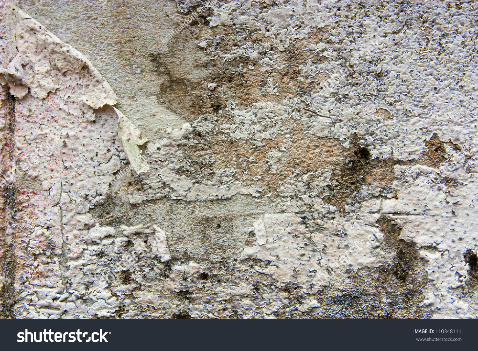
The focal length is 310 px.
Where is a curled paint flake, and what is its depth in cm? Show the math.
Pixel: (131, 142)
Opposite edges: (113, 107), (142, 171)
Size in pixels = √((142 - 113)² + (171 - 107)²) = 70 px
Physical size ≈ 6.0 cm
Depth = focal length × physical size / size in pixels = 310 × 6.0 / 70 = 26.6 cm
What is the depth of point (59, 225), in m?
0.272
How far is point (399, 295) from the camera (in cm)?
27.0
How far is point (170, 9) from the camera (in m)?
0.266
